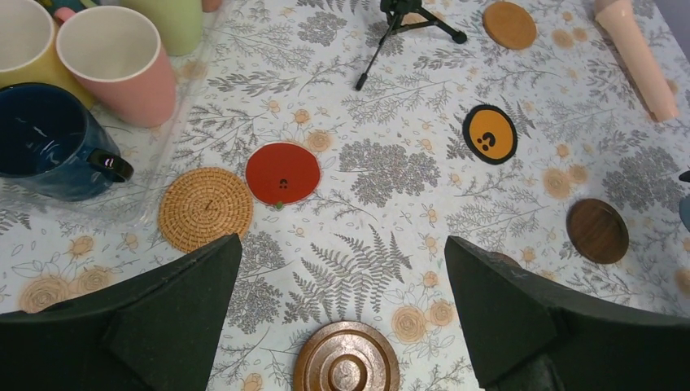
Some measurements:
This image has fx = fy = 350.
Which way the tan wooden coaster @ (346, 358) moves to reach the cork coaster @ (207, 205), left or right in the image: left.
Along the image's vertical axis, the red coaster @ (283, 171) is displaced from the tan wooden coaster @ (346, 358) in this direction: up.
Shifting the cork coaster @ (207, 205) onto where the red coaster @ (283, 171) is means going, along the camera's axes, 79 mm to the right, 40 mm up and 30 mm forward.
